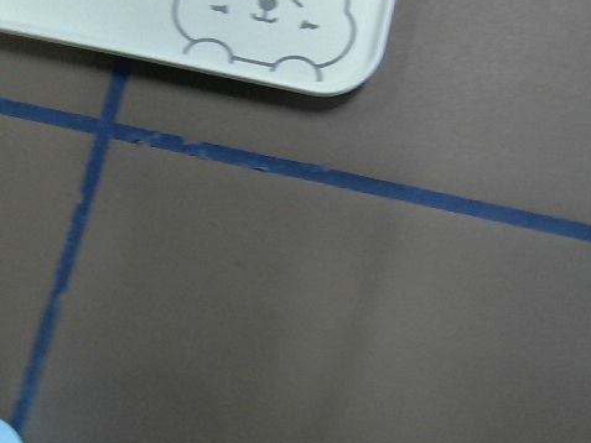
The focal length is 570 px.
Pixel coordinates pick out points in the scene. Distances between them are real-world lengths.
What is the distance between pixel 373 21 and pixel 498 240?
0.501 ft

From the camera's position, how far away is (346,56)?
348 millimetres

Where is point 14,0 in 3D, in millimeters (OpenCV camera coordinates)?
(-175, -138, 356)

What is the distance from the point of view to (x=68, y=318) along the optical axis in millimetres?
336

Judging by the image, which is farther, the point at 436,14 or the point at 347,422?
the point at 436,14

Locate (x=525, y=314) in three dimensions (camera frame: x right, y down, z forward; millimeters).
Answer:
(134, 54, 332)

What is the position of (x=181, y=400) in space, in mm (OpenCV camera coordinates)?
(-65, 103, 330)

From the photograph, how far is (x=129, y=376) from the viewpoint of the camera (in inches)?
13.06

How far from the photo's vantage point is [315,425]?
32.8cm

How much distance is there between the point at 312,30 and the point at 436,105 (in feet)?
0.29

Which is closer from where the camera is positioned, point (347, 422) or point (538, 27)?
point (347, 422)

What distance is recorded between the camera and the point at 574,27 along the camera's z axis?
1.148 ft

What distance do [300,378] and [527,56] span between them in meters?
0.24

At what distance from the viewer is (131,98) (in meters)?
0.35

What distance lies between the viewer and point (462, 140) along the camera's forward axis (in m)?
0.34

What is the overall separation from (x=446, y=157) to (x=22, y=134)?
25.6cm

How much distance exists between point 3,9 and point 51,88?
6.0 centimetres

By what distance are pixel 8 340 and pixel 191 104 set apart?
17.6 centimetres

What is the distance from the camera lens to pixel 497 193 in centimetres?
34.0

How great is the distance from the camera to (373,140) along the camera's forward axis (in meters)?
0.34
